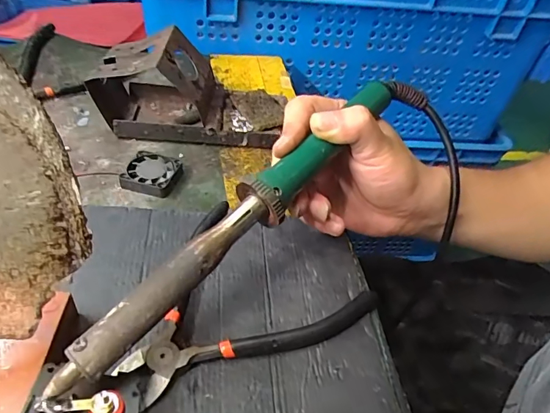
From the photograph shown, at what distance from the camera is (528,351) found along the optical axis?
396mm

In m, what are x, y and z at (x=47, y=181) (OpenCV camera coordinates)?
(-0.102, -0.011, 0.193)

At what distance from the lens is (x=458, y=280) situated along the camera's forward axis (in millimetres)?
438

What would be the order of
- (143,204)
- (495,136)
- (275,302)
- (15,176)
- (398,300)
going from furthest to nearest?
1. (495,136)
2. (398,300)
3. (143,204)
4. (275,302)
5. (15,176)

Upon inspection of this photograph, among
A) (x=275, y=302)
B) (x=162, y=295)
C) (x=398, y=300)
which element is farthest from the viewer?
(x=398, y=300)

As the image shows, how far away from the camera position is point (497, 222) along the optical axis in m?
0.339

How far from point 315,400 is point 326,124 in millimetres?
156

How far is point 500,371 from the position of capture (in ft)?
1.282

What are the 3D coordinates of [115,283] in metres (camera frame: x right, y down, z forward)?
(-0.103, 0.049, 0.278)

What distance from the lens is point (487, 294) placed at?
1.398 ft

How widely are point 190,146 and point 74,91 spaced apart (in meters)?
0.142

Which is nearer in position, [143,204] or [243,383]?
[243,383]

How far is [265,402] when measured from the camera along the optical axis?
0.776ft

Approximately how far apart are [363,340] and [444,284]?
200 millimetres

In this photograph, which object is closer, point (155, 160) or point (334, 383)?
point (334, 383)

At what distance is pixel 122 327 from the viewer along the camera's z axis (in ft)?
0.664

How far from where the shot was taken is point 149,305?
20.8 centimetres

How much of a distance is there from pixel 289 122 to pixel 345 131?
37 millimetres

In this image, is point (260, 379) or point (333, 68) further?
point (333, 68)

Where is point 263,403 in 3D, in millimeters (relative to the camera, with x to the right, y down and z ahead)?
(-6, 106, 236)

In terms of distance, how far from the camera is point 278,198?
9.61 inches

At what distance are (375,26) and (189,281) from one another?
0.470 m

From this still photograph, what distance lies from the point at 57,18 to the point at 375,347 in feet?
5.731
